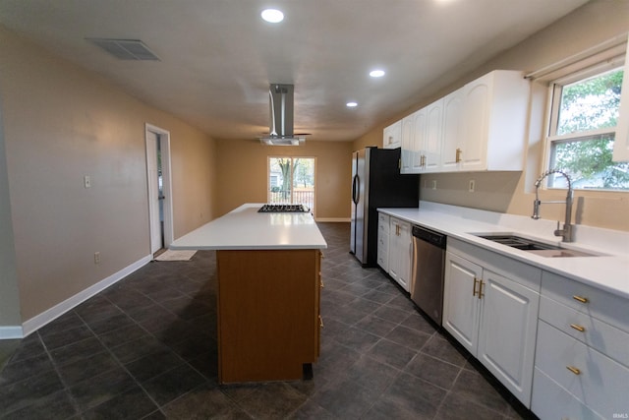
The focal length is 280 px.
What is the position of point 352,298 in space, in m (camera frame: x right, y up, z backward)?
(0.41, -0.96, -3.01)

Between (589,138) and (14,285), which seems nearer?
(589,138)

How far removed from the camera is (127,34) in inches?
87.0

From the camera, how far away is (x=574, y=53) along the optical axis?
1.87m

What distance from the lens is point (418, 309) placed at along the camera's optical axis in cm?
276

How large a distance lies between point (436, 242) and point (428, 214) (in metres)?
0.98

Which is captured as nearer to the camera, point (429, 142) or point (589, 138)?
point (589, 138)

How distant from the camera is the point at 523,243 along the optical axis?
2.04 metres

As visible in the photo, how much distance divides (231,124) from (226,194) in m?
2.83

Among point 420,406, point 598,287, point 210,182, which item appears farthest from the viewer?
point 210,182

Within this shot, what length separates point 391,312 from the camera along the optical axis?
107 inches

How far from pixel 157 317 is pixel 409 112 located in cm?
436

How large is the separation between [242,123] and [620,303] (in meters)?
5.70

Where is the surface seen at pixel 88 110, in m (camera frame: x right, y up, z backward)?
(-2.40, 1.06, -2.95)

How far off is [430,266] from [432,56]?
6.28 feet

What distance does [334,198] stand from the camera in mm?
8352

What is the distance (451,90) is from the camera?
3275mm

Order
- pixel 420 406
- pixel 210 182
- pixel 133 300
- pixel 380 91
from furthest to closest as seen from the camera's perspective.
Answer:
pixel 210 182 → pixel 380 91 → pixel 133 300 → pixel 420 406

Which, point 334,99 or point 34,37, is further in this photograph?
point 334,99

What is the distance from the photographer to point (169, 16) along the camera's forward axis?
6.43 ft

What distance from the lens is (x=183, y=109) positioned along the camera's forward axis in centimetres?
455

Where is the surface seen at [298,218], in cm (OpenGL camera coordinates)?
(-16, -9, -270)

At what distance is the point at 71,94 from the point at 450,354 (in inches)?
161
